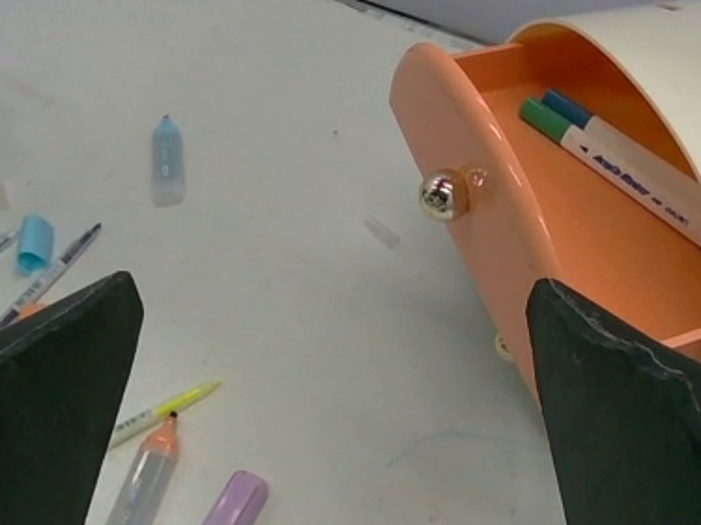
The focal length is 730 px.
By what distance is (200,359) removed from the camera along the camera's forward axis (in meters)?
0.50

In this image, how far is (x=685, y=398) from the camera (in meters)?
0.09

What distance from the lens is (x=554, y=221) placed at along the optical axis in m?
0.34

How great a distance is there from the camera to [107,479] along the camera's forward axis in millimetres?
454

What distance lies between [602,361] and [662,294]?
225 mm

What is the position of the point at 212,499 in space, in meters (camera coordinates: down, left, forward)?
(0.141, 0.082, 0.446)

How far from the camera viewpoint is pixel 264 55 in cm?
71.1

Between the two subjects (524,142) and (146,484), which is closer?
(524,142)

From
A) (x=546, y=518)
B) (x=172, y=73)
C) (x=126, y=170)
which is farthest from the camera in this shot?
(x=172, y=73)

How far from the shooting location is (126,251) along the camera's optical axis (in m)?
0.56

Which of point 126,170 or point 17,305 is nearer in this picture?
point 17,305

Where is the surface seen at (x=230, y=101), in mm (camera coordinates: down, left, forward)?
(-149, 110, 669)

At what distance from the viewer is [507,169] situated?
274mm

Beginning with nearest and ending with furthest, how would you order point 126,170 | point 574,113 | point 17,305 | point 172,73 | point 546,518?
point 574,113 → point 546,518 → point 17,305 → point 126,170 → point 172,73

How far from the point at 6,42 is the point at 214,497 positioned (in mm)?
534

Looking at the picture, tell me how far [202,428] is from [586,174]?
0.925ft

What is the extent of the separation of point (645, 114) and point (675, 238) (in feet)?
0.26

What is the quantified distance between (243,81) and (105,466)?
37.7cm

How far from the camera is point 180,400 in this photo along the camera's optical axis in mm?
481

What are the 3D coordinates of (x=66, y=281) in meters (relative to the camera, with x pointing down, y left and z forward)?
(0.013, 0.211, 0.547)

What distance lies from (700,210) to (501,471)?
209 mm

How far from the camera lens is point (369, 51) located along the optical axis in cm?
71.4

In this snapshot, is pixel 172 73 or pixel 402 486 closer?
pixel 402 486
